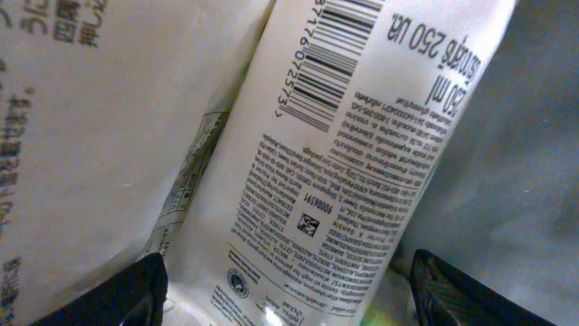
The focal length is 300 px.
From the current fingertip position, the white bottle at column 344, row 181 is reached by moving 14 millimeters to the right, 38 millimeters up and 11 millimeters back.
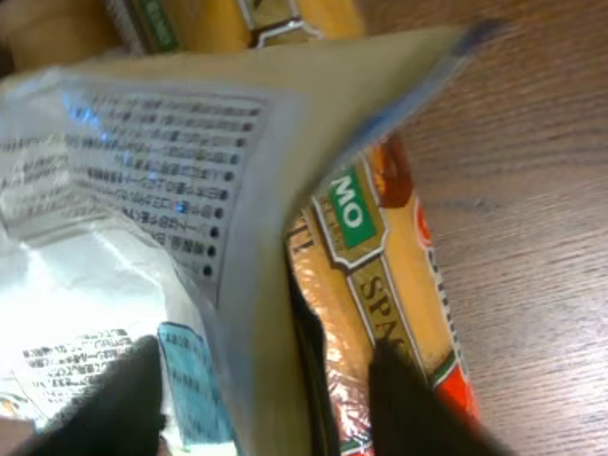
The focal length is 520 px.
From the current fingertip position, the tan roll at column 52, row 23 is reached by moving 75 millimeters to the left, 43 millimeters up and 116 millimeters forward.
